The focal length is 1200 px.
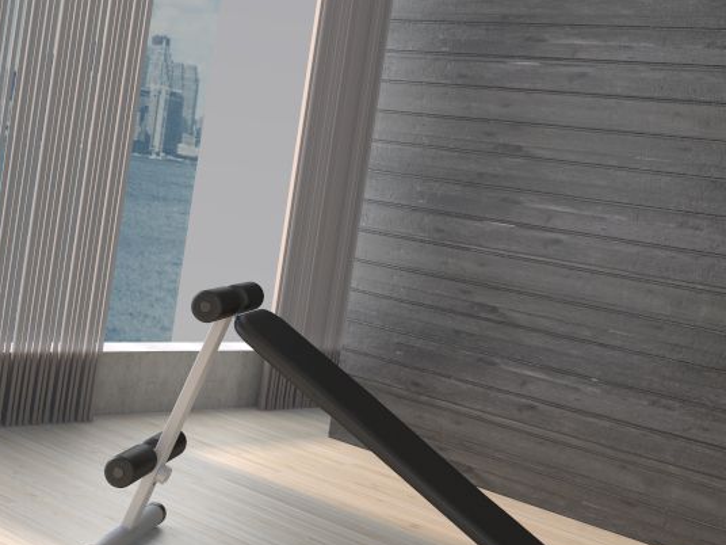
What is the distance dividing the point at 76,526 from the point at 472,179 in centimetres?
207

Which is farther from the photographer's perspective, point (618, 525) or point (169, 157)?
point (169, 157)

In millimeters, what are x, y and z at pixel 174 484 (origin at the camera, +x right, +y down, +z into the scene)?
(-623, 697, 3994)

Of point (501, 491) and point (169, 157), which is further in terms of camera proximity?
point (169, 157)

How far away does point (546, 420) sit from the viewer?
442cm

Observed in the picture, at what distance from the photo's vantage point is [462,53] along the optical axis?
4.74 metres

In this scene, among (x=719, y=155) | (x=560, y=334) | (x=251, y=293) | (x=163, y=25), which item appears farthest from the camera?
(x=163, y=25)

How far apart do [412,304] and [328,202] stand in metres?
0.92

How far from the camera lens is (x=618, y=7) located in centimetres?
430

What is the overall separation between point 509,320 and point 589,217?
50cm

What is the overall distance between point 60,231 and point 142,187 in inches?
1174

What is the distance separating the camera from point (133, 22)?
180 inches

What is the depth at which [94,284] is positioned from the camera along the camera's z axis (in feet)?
15.3

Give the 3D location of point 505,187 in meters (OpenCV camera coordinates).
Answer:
(0.55, -0.32, 4.58)

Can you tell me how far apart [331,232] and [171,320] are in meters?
29.4

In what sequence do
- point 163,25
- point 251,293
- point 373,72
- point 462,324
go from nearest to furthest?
point 251,293 < point 462,324 < point 373,72 < point 163,25

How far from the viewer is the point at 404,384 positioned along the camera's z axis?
191 inches

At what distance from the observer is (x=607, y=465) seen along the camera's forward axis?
14.0 ft

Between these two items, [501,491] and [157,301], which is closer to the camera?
[501,491]

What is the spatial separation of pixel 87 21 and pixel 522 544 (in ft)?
8.38

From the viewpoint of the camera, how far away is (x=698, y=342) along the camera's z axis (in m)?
4.06

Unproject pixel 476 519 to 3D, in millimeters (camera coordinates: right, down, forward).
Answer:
(278, 605, 2984)

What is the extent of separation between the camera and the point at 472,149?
469 centimetres
